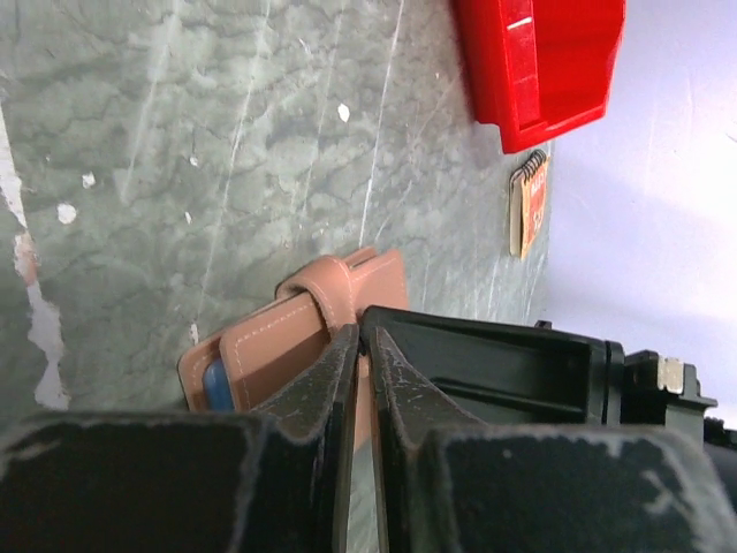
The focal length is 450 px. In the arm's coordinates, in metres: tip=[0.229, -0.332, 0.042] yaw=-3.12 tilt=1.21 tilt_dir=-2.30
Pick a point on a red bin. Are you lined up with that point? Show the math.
Red bin: at (523, 77)
Where the gripper would land, going straight down: (295, 326)
Offset right in the image ≈ 0.154 m
Offset up in the image ≈ 0.122 m
Image right, in the arm's axes = (cos(yaw), sin(yaw)) = (cos(-3.12), sin(-3.12)) = (-1.000, -0.022)
Image up, in the arm's axes = (-sin(yaw), cos(yaw)) = (0.022, -1.000)
Move = offset right · image right + offset up · image up = 0.154 · (-1.000, -0.022) + 0.122 · (0.022, -1.000) = (-0.151, -0.125) m
New position = tip + move = (0.229, -0.332) + (-0.151, -0.125) = (0.078, -0.457) m
Distance to move = √((-0.151)² + (-0.125)²) = 0.196 m
Lined up (within 0.02 m)? 0.196 ≥ 0.02, so no
